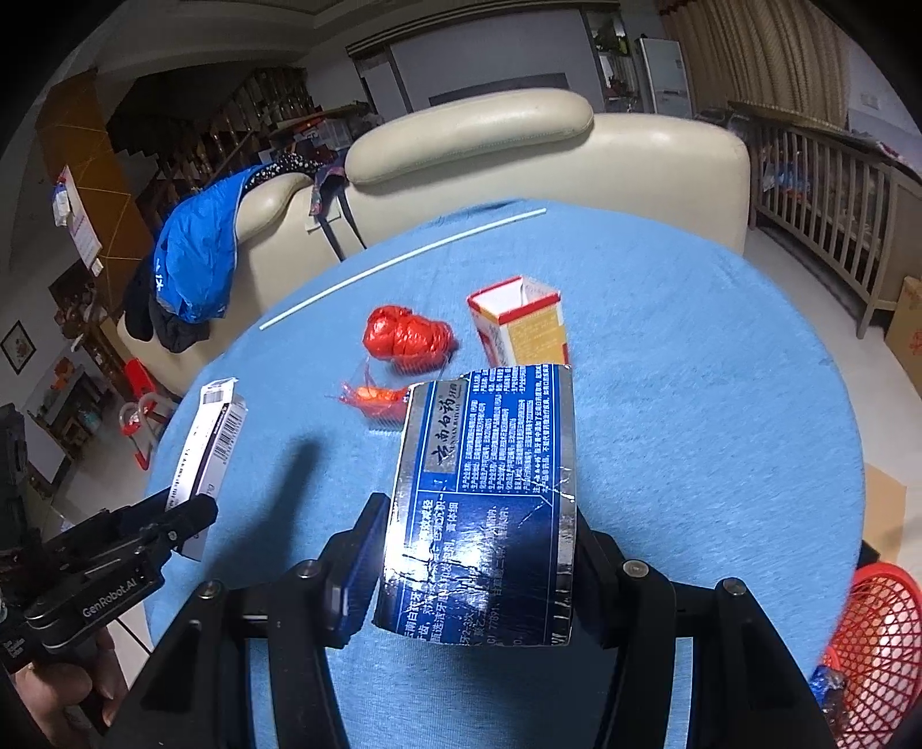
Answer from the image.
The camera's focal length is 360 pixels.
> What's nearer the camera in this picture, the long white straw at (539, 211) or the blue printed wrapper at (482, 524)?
the blue printed wrapper
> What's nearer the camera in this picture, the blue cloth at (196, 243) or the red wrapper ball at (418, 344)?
the red wrapper ball
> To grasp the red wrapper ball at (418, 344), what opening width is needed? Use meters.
around 0.049 m
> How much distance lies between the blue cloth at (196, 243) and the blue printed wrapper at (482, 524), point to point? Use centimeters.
around 101.6 cm
